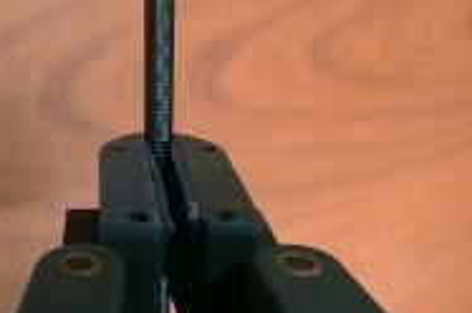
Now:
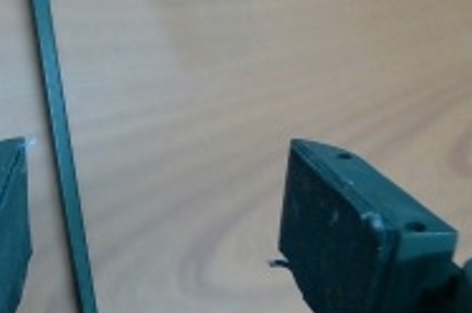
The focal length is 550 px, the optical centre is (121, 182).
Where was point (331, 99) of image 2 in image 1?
out of view
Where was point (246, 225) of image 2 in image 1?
[264, 38]
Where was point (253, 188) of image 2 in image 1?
out of view
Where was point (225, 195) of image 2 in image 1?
[248, 0]
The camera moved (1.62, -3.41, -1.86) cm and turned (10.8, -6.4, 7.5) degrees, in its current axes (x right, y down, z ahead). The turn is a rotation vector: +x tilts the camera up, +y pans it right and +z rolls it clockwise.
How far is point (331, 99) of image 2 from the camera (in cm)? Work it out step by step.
Match in image 1: out of view, so can't triangulate
Depth by eye ≈ 21.6 cm
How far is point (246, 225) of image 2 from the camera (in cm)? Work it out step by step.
Match in image 1: (264, 38)
Lens distortion: small
Corrected for the turn = (264, 38) rotated by (-10.8, 6.4, -7.5) degrees = (312, 120)
Shift in y = 120 − 225 = -105 px
Pixels from centre = 120 − 182 = -62 px
Depth = (focal length × move down − pixels from centre × move ahead) / shift = (550 × (-3.41) − (-62) × (-1.86)) / (-105) = (-1875.5 − 115.32) / (-105) = -1990.82 / (-105) = 19.0 cm
